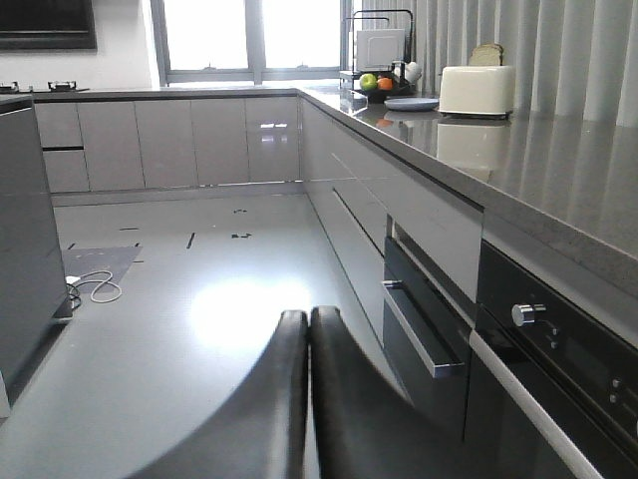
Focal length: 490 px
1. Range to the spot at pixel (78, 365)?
1.767 metres
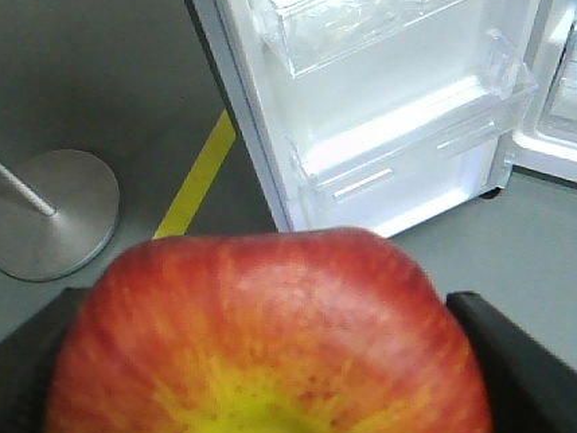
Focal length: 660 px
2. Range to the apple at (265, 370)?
0.090 metres
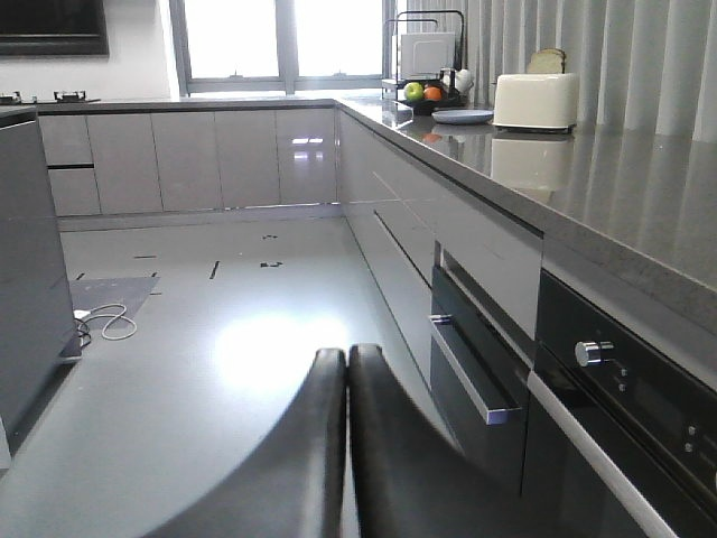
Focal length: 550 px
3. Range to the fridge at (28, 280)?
1.747 metres
